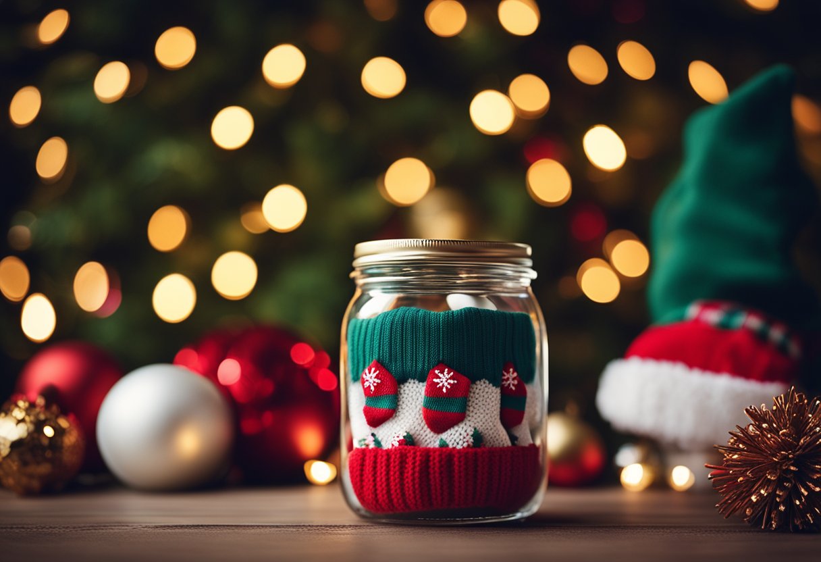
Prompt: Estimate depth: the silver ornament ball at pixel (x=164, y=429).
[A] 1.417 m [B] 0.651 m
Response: B

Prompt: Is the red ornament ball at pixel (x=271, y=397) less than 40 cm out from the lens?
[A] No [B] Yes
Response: A

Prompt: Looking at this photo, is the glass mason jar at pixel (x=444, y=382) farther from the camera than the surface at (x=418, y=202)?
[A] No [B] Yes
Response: A

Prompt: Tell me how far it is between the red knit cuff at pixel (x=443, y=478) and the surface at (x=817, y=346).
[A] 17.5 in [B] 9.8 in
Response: B

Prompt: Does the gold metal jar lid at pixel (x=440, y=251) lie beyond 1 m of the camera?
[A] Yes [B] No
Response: B

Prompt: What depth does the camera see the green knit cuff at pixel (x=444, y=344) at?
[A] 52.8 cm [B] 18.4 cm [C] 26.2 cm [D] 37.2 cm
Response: A

